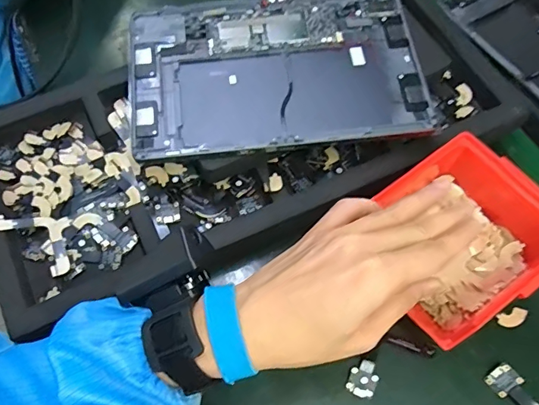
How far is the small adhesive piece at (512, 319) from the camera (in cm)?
37.3
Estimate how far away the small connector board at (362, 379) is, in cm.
35.7
